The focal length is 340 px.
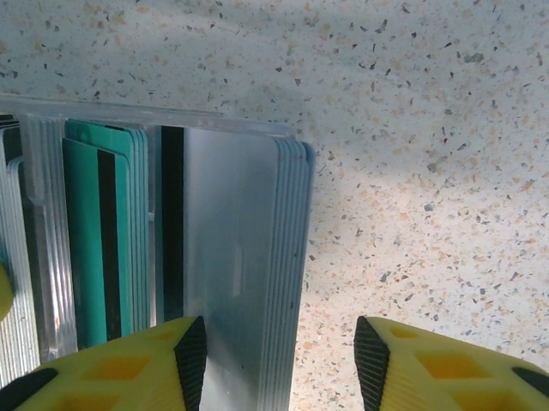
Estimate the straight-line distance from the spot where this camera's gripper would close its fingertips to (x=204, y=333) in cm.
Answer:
2.1

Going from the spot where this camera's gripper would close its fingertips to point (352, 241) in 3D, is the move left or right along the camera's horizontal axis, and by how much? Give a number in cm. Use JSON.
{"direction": "right", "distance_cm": 3.3}

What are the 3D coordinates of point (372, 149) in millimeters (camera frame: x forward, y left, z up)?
(138, -40, 24)

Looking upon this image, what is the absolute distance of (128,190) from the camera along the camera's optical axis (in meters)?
0.082

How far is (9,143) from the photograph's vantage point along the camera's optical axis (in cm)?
8.9

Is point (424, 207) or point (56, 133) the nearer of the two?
point (56, 133)

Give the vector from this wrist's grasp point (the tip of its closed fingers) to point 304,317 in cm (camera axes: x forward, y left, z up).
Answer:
(6.4, -1.2, -1.6)

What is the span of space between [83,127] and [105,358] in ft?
0.194

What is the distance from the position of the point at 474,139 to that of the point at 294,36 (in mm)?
84

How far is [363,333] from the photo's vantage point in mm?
86

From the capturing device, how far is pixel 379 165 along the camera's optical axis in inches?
5.49

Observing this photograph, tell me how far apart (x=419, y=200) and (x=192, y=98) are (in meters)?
0.103

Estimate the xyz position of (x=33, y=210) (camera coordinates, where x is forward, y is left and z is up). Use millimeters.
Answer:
(95, 69, 0)

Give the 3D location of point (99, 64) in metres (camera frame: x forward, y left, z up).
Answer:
(0.126, 0.067, 0.055)

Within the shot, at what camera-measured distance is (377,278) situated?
0.153m

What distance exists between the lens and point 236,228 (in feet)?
0.256

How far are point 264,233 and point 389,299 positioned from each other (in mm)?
108

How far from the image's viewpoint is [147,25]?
0.405 feet

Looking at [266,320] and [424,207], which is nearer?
[266,320]

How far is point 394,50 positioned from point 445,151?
46mm

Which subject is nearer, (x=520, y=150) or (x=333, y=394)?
(x=520, y=150)

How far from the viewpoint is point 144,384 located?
2.34 inches

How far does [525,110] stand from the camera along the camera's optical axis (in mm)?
135

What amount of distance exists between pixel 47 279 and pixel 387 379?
0.321 feet

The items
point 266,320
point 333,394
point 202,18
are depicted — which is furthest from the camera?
point 333,394

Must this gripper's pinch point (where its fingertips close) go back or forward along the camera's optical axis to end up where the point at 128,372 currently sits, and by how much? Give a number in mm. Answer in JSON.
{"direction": "back", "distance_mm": 22}

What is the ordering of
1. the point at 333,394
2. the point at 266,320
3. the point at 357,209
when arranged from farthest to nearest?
the point at 333,394 > the point at 357,209 > the point at 266,320
